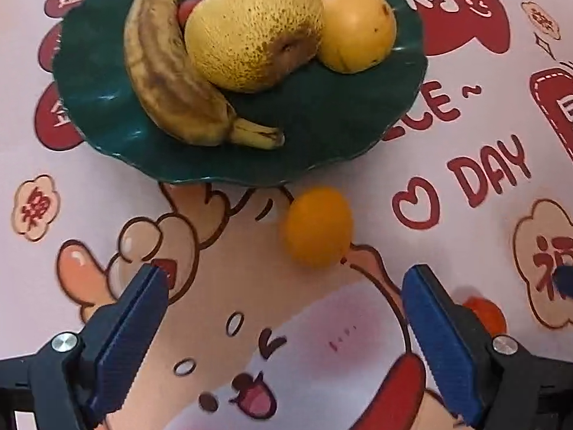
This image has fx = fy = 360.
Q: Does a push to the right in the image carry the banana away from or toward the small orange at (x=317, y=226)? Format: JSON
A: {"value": "toward"}
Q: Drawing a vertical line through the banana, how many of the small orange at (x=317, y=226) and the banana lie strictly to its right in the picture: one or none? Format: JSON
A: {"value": "one"}
